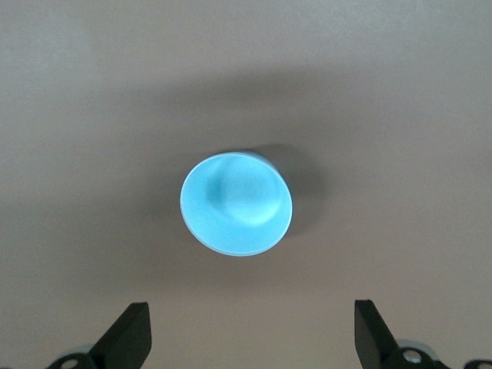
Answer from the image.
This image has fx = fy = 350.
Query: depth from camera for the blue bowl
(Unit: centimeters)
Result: 41.4 cm
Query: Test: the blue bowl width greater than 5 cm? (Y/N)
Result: Y
